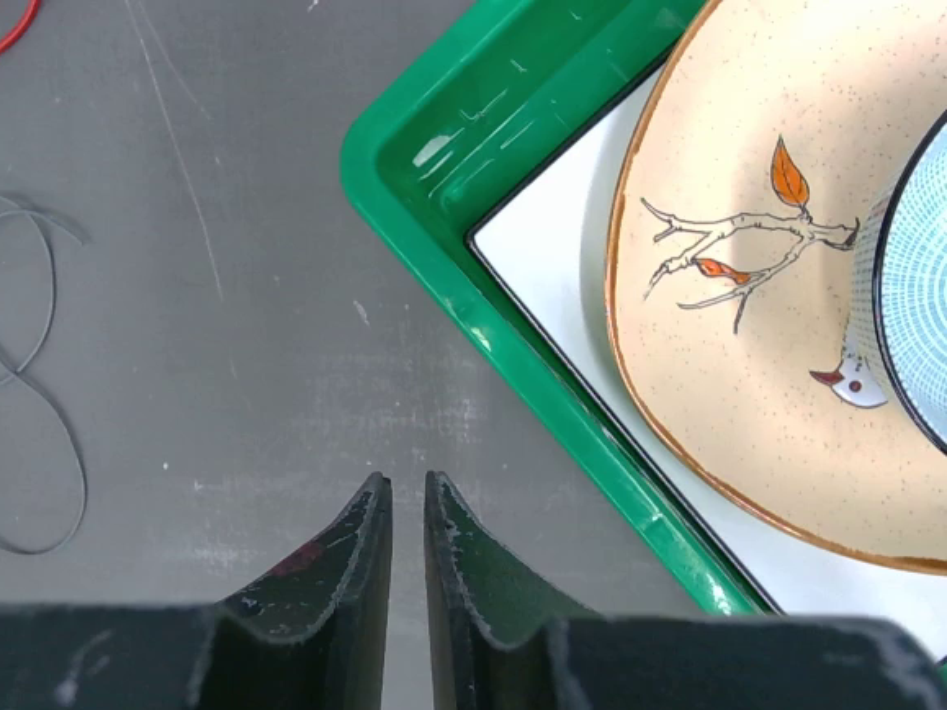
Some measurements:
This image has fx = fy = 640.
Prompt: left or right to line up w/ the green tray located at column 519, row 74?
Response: Right.

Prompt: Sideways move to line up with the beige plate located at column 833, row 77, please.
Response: Right by 0.13 metres.

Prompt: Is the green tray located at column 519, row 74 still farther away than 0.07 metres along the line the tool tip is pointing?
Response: Yes.

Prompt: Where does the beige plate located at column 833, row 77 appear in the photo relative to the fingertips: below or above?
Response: Above.

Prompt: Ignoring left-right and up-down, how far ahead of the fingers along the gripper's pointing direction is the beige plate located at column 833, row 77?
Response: About 0.12 metres.

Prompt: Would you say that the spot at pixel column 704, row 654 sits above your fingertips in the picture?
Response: No.

